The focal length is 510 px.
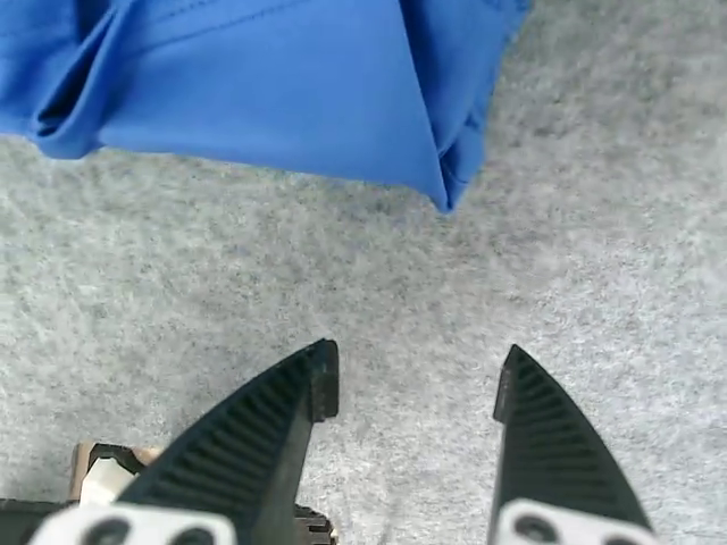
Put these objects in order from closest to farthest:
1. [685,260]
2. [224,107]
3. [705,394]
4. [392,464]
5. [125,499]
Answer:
[125,499] → [224,107] → [685,260] → [705,394] → [392,464]

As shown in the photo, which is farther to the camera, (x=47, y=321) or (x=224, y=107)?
(x=47, y=321)

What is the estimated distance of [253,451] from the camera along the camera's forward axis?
9.3cm

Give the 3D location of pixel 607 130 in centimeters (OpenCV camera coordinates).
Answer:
(7.0, -4.3, 15.4)

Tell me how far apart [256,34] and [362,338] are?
0.381 feet

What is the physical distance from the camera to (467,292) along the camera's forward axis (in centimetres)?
19.0

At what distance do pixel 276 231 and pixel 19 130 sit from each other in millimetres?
85

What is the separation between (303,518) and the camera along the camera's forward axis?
0.900 ft

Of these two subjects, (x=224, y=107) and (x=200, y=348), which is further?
(x=200, y=348)

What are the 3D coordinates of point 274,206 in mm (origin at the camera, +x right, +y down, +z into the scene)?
(-35, -23, 179)

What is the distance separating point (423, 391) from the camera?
0.219 metres

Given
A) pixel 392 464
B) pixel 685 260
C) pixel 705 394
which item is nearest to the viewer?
pixel 685 260

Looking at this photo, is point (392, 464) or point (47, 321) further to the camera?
point (392, 464)

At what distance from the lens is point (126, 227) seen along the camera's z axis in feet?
0.622

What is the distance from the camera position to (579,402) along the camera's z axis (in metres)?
0.213

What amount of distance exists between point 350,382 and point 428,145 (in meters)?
0.115

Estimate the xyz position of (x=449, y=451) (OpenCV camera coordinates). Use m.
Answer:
(0.034, 0.082, 0.237)

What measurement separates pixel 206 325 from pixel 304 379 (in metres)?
0.109

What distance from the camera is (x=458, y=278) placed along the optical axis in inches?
7.37

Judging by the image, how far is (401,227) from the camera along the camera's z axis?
178 mm

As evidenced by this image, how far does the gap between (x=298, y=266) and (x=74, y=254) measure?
88mm

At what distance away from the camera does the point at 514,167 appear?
16.3 centimetres

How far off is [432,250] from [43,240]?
0.148m
